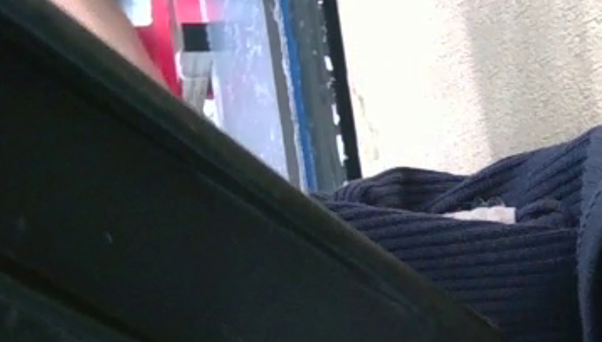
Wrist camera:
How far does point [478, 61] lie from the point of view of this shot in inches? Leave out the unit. 6.4
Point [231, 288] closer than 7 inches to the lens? yes
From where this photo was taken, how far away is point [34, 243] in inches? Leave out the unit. 3.2
